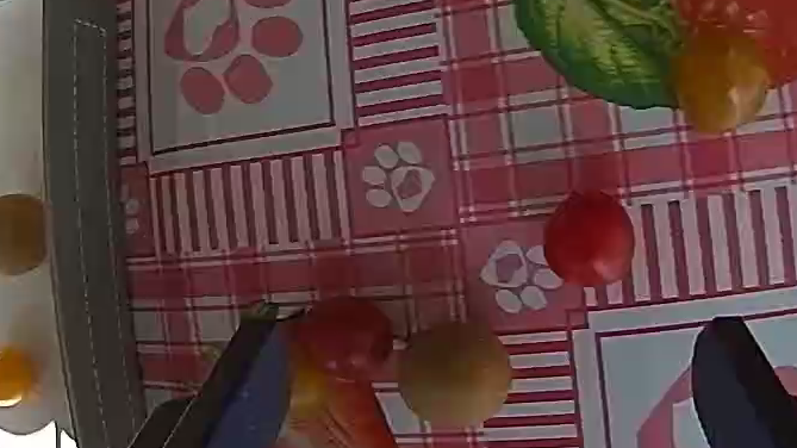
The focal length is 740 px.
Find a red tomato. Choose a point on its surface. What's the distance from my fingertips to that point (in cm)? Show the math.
Where the fingertips would meet: pixel (495, 346), depth: about 12.9 cm
Red tomato: pixel (590, 232), depth: about 16.0 cm
Ahead = object depth - fingertip depth = 16.0 - 12.9 = 3.1 cm
Right of the fingertips: about 2.1 cm
Down from the fingertips: about -1.7 cm
Distance = sqrt(ahead^2 + right^2 + down^2) = sqrt(3.1^2 + 2.1^2 + (-1.7)^2) = 4.1 cm
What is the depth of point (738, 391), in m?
0.09
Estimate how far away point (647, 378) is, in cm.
17.0
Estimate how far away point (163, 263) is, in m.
0.20
